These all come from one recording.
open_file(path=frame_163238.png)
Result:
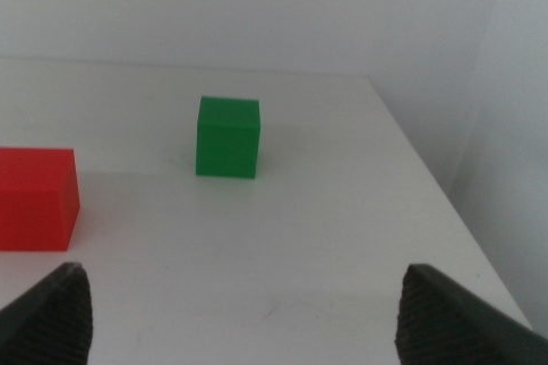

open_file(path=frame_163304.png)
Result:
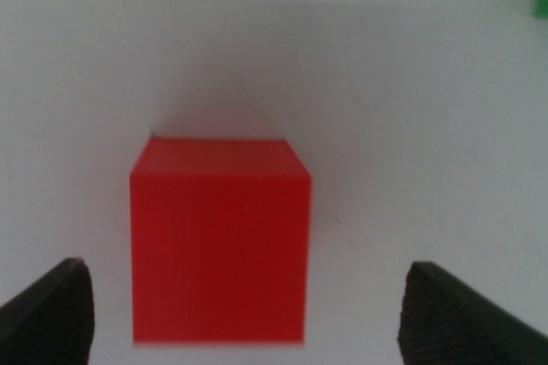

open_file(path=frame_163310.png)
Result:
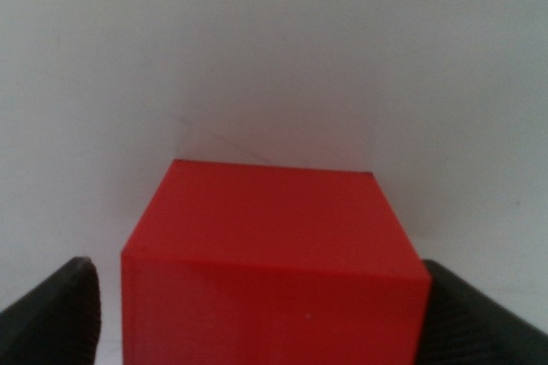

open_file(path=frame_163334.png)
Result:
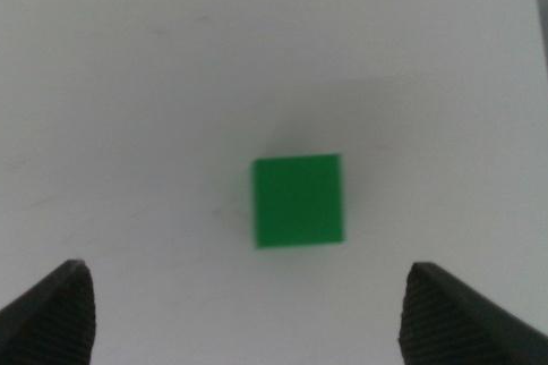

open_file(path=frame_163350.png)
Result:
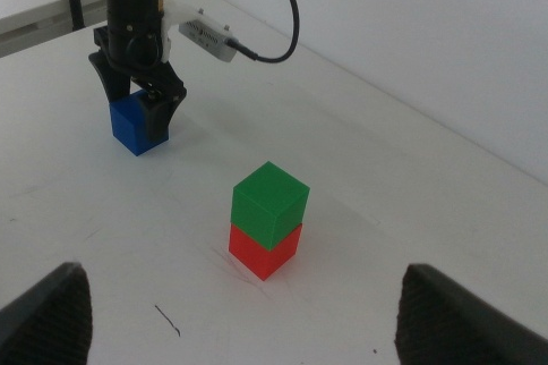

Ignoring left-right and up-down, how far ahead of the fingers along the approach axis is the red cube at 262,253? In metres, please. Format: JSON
{"answer_m": 0.329}
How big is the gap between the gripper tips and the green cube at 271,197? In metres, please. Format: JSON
{"answer_m": 0.339}
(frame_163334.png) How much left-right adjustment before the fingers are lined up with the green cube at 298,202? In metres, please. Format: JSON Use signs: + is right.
{"right_m": 0.040}
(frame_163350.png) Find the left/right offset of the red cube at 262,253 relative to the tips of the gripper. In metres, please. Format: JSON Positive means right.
{"right_m": 0.031}
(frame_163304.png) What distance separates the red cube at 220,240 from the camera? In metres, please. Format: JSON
{"answer_m": 0.146}
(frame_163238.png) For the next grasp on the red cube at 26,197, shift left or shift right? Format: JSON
{"answer": "left"}
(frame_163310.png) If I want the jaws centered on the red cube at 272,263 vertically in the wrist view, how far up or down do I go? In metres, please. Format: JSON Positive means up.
{"up_m": 0.023}
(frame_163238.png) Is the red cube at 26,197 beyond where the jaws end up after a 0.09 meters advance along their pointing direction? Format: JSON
{"answer": true}
